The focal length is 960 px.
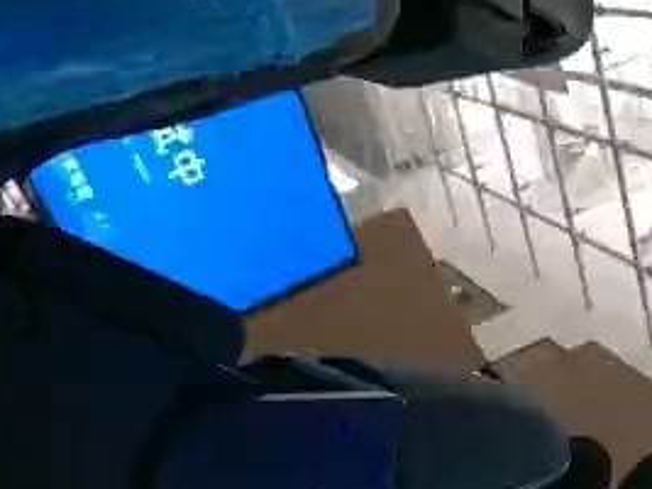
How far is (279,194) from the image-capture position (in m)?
1.303

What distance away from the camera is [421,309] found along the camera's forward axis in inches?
146.30

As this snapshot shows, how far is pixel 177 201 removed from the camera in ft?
4.083

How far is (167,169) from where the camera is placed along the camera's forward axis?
1227 mm
